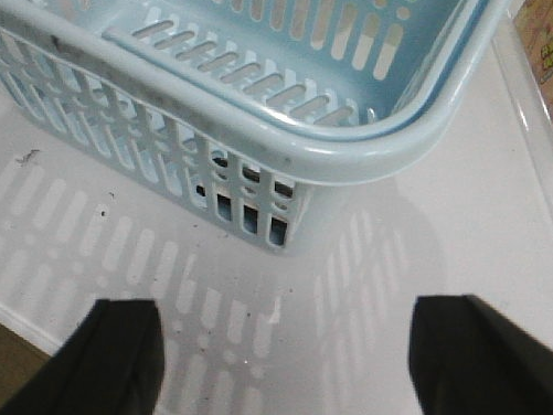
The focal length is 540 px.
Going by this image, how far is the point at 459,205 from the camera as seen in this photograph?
414 mm

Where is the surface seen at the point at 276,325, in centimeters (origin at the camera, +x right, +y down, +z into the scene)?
(0.0, 7.7, 36.0)

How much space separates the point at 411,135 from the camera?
0.209m

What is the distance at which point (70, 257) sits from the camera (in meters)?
0.367

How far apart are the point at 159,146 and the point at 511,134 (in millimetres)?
297

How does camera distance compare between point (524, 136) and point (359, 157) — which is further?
point (524, 136)

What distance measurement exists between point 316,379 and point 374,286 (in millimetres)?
75

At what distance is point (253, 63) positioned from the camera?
45.2 centimetres

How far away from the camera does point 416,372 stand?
0.109m

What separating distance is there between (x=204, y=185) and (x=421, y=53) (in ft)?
0.571

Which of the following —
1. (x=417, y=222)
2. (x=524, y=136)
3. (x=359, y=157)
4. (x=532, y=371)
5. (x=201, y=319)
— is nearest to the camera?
(x=532, y=371)

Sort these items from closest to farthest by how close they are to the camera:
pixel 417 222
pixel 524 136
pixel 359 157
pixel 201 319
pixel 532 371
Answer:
pixel 532 371 < pixel 359 157 < pixel 201 319 < pixel 417 222 < pixel 524 136

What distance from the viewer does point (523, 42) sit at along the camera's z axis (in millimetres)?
489

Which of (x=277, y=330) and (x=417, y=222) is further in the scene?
(x=417, y=222)

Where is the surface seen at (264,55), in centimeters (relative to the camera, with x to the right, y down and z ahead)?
(-1.0, -12.8, 45.7)

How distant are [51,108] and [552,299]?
367 millimetres

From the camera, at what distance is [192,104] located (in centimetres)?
21.0

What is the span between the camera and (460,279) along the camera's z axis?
38.7 centimetres

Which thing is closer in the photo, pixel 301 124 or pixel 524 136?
pixel 301 124

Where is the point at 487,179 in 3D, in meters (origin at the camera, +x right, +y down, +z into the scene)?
(0.165, -0.022, 0.428)

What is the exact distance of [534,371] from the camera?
0.268ft

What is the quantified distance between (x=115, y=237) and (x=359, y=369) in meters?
0.185

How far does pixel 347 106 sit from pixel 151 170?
170 mm
